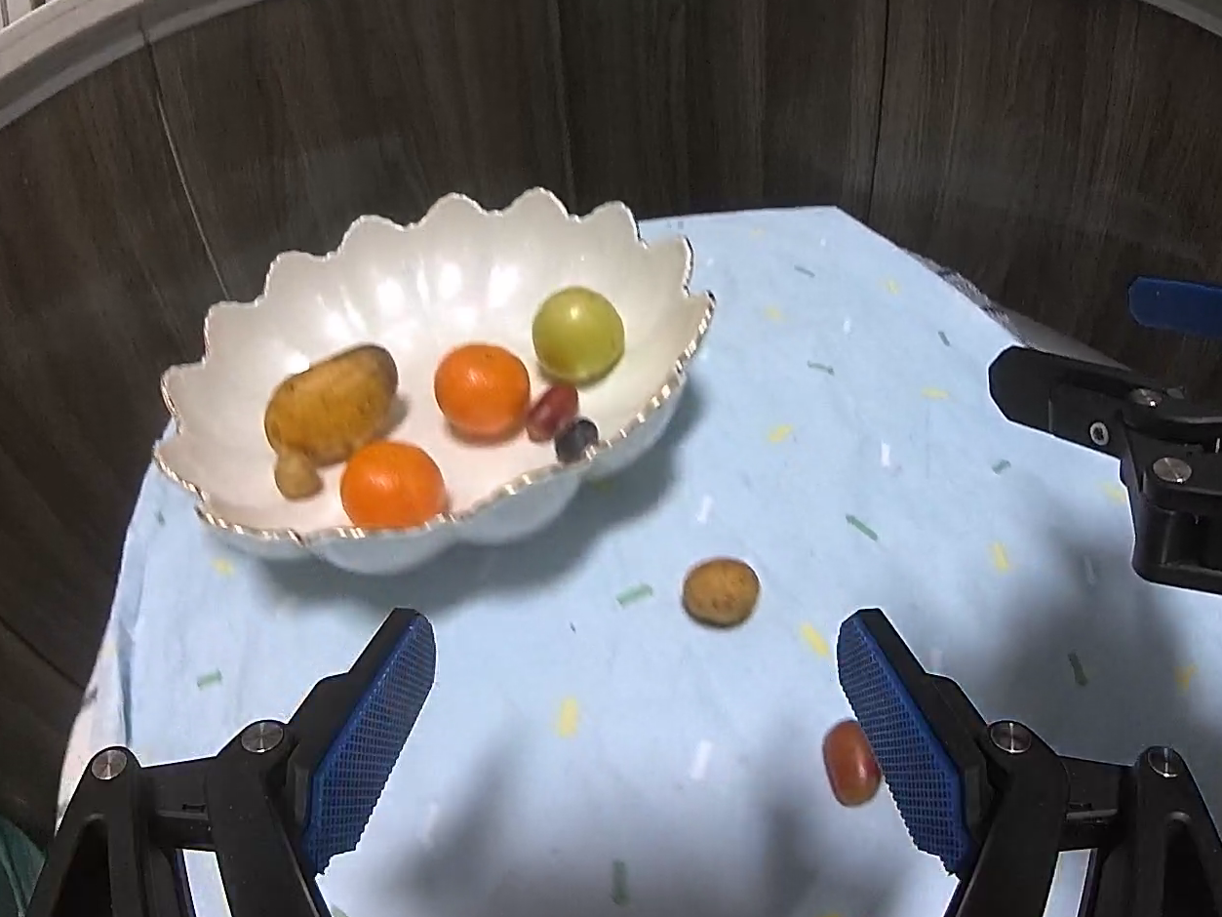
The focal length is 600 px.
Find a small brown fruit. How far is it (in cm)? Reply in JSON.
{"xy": [719, 593], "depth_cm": 20.9}
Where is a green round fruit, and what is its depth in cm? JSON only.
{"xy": [577, 335], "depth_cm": 29.2}
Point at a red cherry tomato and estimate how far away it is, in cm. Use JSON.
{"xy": [850, 761], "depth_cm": 16.6}
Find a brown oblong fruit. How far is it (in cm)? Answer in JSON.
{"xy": [332, 405], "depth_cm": 26.1}
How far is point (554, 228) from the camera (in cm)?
35.7
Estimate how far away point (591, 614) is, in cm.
22.8
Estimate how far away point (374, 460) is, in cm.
22.9
